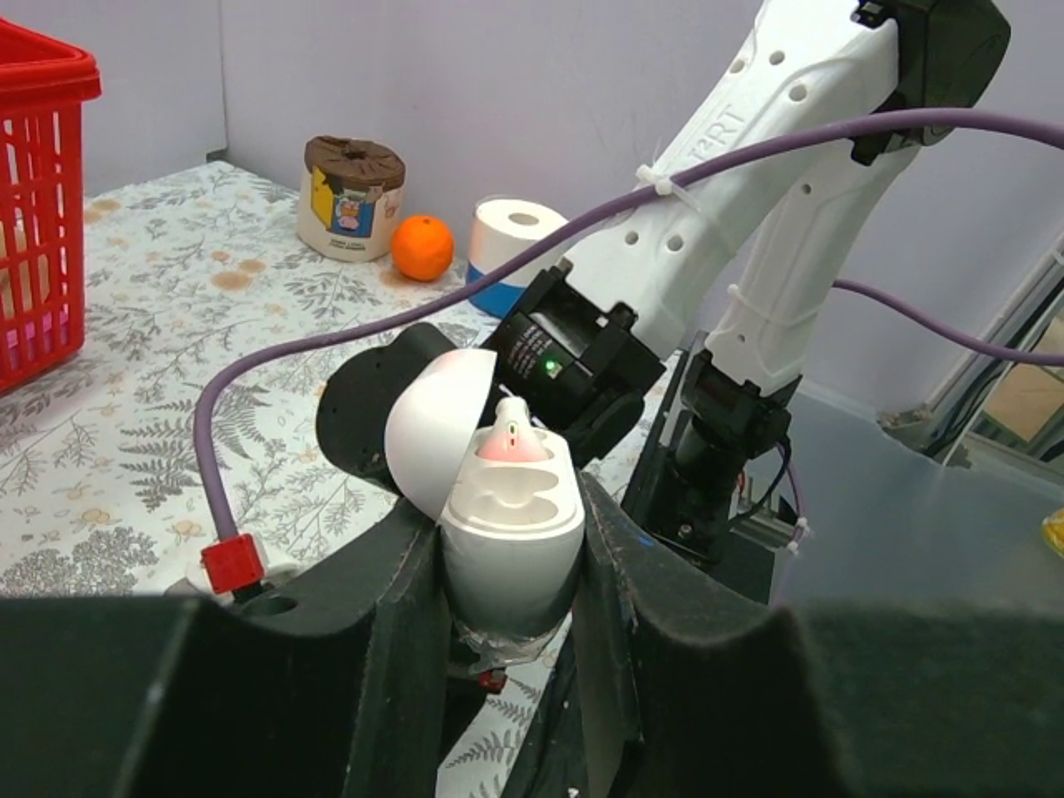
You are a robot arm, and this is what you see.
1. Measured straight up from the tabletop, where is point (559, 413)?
20.0 cm
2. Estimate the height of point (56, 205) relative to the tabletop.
14.6 cm
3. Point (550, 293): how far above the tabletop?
23.8 cm
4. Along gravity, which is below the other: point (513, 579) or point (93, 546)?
point (93, 546)
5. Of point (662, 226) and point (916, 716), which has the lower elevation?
point (662, 226)
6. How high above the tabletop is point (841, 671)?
36.4 cm
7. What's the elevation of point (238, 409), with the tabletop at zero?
0.0 cm
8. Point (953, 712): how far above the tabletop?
36.4 cm
